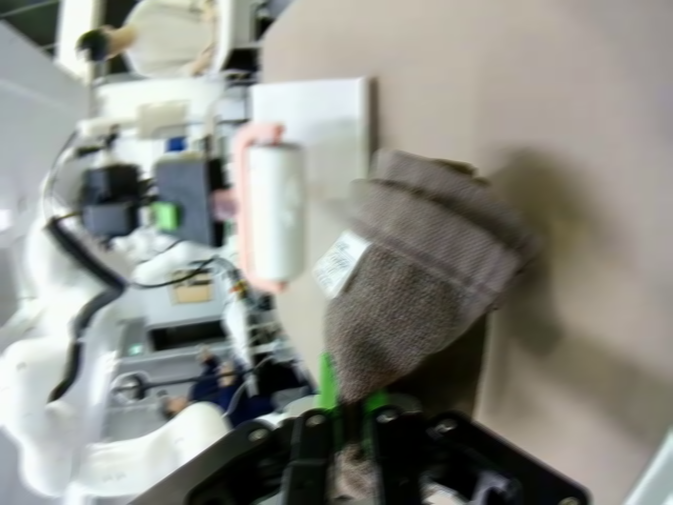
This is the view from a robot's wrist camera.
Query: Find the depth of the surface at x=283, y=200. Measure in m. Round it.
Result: 0.3
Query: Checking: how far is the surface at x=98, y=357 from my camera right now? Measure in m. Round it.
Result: 4.0
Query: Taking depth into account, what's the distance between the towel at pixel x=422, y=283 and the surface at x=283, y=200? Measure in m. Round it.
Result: 0.2
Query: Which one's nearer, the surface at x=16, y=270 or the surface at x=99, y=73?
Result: surface at x=16, y=270
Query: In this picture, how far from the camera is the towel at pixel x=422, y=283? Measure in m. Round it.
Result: 0.1
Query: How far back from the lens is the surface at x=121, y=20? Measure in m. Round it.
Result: 4.0
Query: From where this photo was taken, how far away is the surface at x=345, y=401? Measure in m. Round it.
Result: 0.1
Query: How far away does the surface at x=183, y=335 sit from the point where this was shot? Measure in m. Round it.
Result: 5.1
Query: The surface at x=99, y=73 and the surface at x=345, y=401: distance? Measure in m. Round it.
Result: 5.9
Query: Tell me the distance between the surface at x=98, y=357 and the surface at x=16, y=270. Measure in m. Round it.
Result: 2.1
